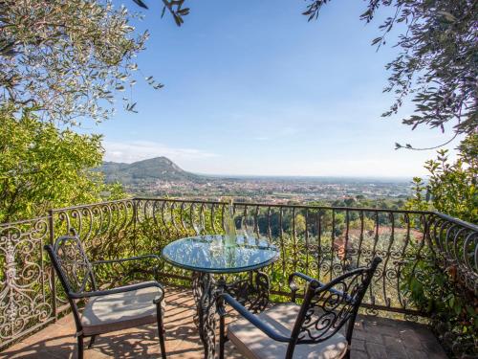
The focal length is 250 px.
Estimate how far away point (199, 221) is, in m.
3.406
